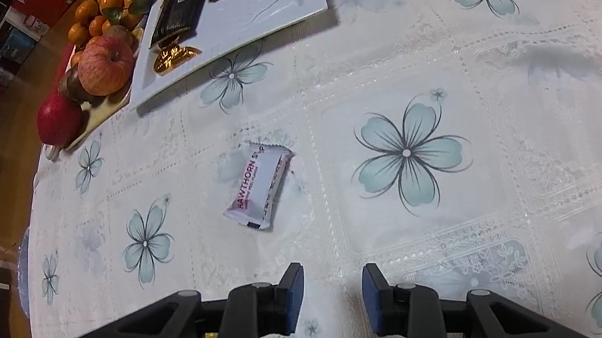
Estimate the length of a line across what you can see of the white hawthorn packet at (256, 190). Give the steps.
Physical size ≈ 6.3 cm
Edges: (244, 225), (273, 145)
Apparent size = √((273 − 244)² + (225 − 145)²) = 85 px
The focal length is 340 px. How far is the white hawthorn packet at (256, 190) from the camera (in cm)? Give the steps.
Depth = focal length × physical size ÷ apparent size = 340 × 6.3 ÷ 85 = 25.2 cm
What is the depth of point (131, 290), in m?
0.280
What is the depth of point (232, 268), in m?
0.247
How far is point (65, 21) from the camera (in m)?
1.626
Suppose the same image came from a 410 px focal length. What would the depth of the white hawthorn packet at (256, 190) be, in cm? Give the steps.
Depth = focal length × physical size ÷ apparent size = 410 × 6.3 ÷ 85 = 30.4 cm
